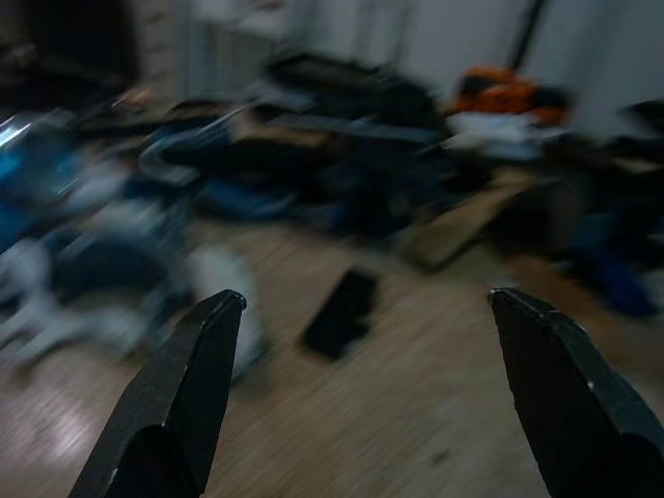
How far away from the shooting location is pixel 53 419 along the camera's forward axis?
0.191m

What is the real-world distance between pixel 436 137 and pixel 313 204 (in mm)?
111

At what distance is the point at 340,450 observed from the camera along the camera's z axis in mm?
195

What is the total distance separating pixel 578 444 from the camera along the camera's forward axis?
0.240ft

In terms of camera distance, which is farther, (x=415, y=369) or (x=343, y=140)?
(x=343, y=140)

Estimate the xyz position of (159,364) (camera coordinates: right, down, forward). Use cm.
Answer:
(-3.2, 2.0, 7.6)

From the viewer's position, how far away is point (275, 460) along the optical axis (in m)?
0.187

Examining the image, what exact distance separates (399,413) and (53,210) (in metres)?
0.266

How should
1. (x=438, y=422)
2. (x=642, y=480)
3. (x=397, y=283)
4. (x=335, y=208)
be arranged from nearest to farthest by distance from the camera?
(x=642, y=480) < (x=438, y=422) < (x=397, y=283) < (x=335, y=208)

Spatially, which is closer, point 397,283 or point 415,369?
point 415,369

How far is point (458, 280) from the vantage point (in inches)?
12.83

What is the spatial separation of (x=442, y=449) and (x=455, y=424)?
18mm

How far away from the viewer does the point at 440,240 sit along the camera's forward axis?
1.130 feet

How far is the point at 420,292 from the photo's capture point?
1.009ft

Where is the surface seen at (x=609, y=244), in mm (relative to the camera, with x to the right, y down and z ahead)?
(234, -5, 368)

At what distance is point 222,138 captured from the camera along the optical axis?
38.0cm

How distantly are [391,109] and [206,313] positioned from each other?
0.274 metres

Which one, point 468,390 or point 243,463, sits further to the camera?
point 468,390

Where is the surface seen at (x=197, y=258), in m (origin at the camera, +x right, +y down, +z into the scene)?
(-0.082, 0.006, 0.253)

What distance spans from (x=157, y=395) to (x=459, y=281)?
28.3 cm

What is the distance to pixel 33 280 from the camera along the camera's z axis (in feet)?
0.788

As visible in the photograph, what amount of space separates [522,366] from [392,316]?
187mm

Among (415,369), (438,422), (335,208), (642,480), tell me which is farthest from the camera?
(335,208)
